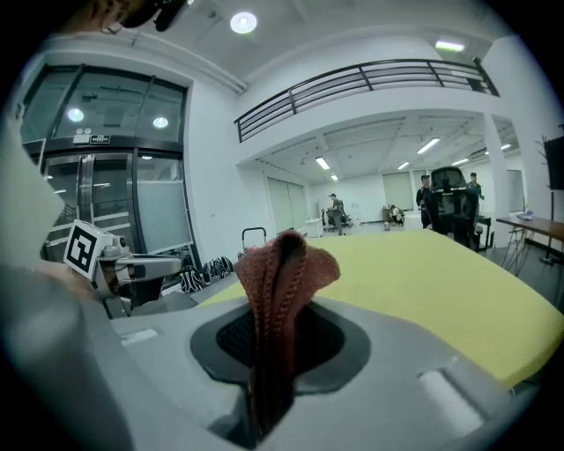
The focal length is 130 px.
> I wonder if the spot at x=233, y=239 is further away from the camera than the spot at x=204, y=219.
Yes
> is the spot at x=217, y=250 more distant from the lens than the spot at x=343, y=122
Yes
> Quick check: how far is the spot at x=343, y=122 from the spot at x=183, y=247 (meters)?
3.64 metres
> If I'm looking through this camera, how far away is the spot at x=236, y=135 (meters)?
2.88 metres
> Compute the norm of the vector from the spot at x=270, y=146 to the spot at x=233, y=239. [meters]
2.07 metres
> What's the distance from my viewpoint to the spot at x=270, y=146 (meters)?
2.39 metres
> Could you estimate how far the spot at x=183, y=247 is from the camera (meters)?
2.23 metres
